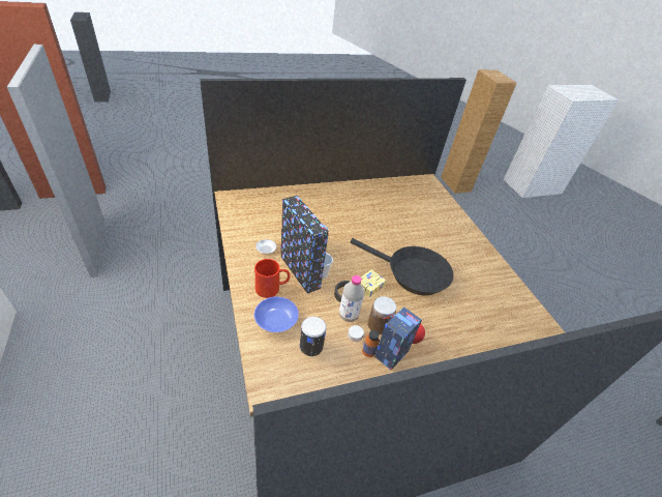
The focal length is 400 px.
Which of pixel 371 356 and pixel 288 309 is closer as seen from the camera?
pixel 371 356

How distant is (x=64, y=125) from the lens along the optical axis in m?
1.973

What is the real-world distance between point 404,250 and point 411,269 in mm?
83

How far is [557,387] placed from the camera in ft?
3.706

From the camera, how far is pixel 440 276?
1.542 metres

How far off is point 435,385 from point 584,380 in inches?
23.65

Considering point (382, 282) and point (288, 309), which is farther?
point (382, 282)

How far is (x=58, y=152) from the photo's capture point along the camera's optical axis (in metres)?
1.837

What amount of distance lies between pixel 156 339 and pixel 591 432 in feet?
6.896

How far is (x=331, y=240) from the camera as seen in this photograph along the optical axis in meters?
1.632

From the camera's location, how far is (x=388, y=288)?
1476 millimetres

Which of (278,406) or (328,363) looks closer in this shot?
(278,406)

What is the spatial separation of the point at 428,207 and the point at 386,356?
88.5 cm

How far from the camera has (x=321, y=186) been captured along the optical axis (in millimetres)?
1900

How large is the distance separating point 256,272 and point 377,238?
572mm

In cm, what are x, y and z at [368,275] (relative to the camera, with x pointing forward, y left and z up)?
(146.7, -13.7, -10.0)

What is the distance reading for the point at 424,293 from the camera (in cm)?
143.8

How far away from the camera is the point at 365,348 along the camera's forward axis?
4.054 ft

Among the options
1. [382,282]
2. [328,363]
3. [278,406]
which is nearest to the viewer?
[278,406]

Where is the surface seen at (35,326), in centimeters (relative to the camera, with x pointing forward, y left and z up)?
(195.2, 143.0, -37.8)

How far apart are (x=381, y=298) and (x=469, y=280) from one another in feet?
1.498

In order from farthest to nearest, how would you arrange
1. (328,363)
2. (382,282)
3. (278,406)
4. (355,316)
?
(382,282), (355,316), (328,363), (278,406)

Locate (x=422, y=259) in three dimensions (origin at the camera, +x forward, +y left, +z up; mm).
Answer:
(1602, -364, -43)
